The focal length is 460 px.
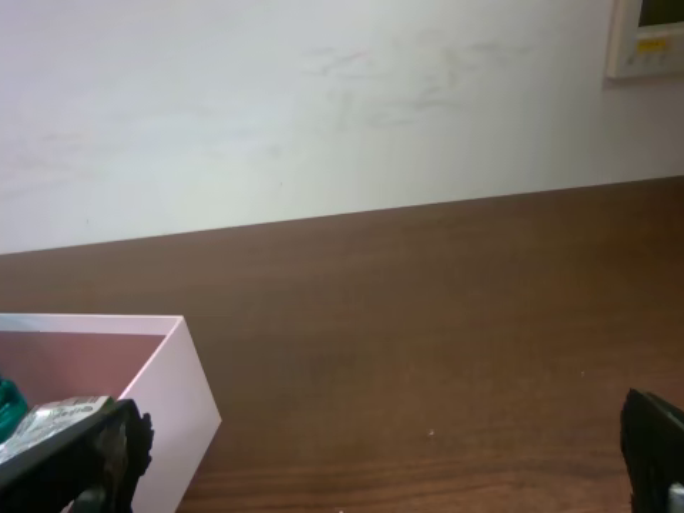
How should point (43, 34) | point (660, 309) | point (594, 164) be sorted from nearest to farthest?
point (660, 309), point (43, 34), point (594, 164)

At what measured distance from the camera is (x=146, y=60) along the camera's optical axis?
54.1 centimetres

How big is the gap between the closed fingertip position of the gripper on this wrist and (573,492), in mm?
222

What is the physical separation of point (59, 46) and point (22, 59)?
0.047 m

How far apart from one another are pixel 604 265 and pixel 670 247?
0.082 m

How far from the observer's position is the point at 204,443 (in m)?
0.311

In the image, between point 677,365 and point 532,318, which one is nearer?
point 677,365

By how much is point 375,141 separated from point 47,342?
412mm

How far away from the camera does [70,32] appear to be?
527 millimetres

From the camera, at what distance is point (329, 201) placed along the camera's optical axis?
624 millimetres

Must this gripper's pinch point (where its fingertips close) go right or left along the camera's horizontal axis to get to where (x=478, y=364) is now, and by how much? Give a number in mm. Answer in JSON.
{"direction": "right", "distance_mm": 99}

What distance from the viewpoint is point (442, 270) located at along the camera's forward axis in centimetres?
47.3

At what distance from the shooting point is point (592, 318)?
14.83 inches

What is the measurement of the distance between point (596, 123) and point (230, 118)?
18.25 inches

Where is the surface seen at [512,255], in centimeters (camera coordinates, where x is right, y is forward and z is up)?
(18.1, 48.1, 0.1)

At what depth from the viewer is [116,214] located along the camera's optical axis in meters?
0.632

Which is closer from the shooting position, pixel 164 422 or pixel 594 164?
pixel 164 422

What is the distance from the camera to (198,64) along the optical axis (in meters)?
0.544

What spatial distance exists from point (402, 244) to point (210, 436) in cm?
30.1

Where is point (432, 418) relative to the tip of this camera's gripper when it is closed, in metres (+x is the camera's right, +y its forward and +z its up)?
(0.057, 0.214, -0.074)

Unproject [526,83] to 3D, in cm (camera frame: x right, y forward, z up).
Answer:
(22.6, 55.1, 21.2)

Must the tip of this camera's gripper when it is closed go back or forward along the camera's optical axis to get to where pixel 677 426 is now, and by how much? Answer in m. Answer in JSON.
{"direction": "back", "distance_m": 0.021}

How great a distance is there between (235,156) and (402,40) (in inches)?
9.74

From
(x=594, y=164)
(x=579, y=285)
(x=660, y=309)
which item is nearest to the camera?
(x=660, y=309)

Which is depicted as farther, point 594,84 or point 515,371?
point 594,84

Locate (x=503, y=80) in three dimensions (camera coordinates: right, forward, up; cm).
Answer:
(19.7, 55.0, 21.4)

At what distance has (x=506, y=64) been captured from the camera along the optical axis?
0.541 m
